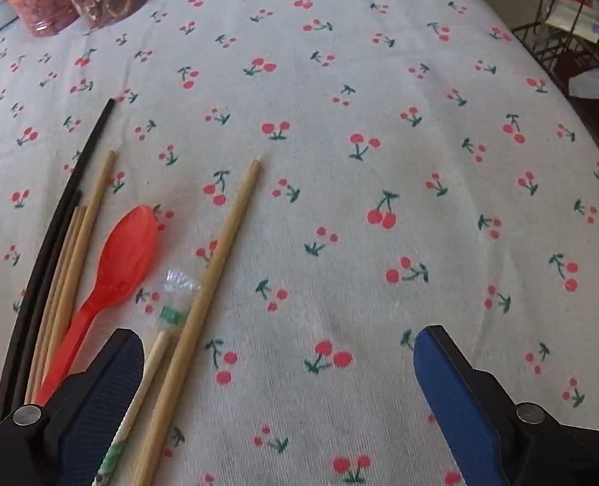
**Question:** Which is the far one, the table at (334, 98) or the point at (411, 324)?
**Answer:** The table at (334, 98).

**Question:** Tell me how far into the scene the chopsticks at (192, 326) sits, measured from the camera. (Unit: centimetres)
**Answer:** Approximately 15.3 cm.

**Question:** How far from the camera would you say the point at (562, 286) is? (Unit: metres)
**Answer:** Approximately 0.148 m.

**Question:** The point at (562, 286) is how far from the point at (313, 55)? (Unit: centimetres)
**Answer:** Approximately 17.5 cm.

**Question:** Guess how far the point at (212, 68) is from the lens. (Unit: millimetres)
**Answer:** Approximately 207 mm.

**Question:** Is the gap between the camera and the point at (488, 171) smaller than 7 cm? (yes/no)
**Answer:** No.

